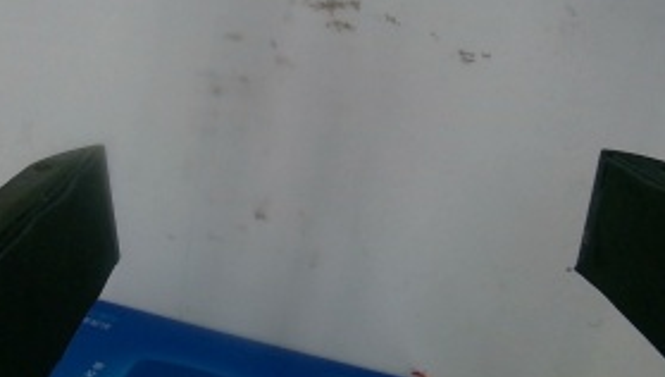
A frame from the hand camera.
I'd like the distance from the camera to the spot at <318, 77>. Report lengths in mm. Roughly is fine.
About 277 millimetres.

Estimate how far from the lens the spot at <625, 103> is. Report lengths in mm. Roughly is fine.
About 268 millimetres.

What's the camera depth reading for the spot at <246, 120> (mm)? Roughly is fine.
About 286 millimetres.

